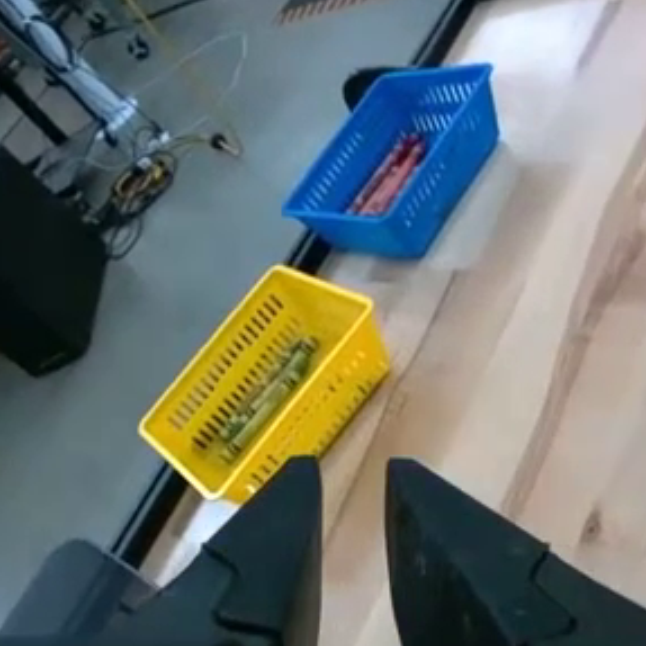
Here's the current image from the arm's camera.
Prompt: Measure the width of the blue bin seen at 433,104 from the image. Measure in cm. Digits only.
Response: 15.9

